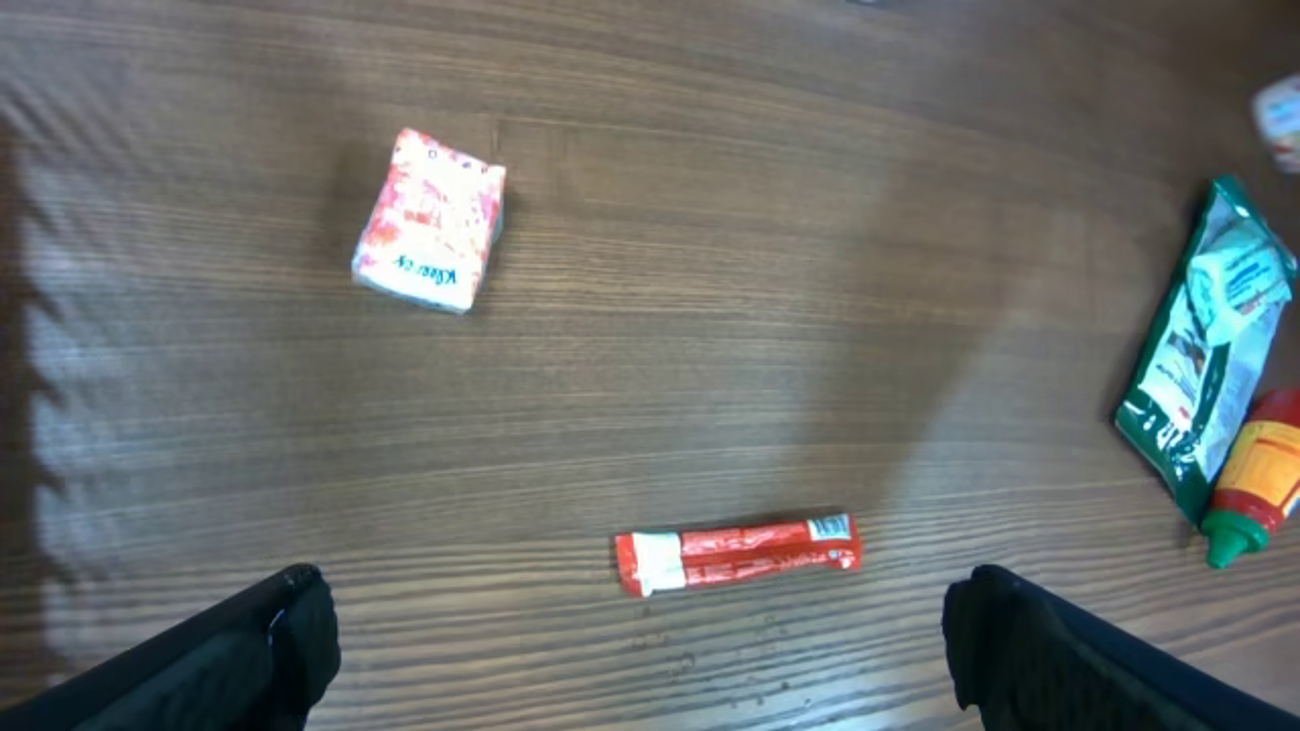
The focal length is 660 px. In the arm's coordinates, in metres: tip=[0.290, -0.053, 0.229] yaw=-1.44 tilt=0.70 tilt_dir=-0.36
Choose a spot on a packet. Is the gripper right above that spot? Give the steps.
Packet: pixel (683, 559)
Spot straight below the gripper: (459, 502)
Gap right in the picture ~ 0.117 m
Gap up in the picture ~ -0.031 m
Picture right, in the arm's axes = (cos(yaw), sin(yaw)) = (cos(-1.44), sin(-1.44)) = (0.130, -0.991)
Picture up, in the arm's axes = (-sin(yaw), cos(yaw)) = (0.991, 0.130)
Move = gap right * picture right + gap up * picture up = 0.117 * (0.130, -0.991) + (-0.031) * (0.991, 0.130) = (-0.016, -0.120) m
Goal = tip + move = (0.290, -0.053) + (-0.016, -0.120) = (0.274, -0.173) m
Distance to move = sqrt((-0.016)**2 + (-0.120)**2) = 0.121 m
Lined up (within 0.02 m)? 0.121 >= 0.02, so no
